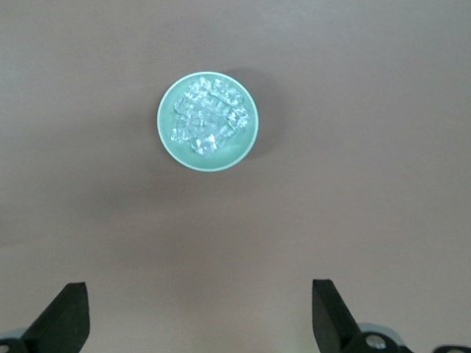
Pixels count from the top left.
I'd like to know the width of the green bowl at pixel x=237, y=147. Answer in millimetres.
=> 134
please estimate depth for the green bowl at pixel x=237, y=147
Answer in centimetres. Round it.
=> 52
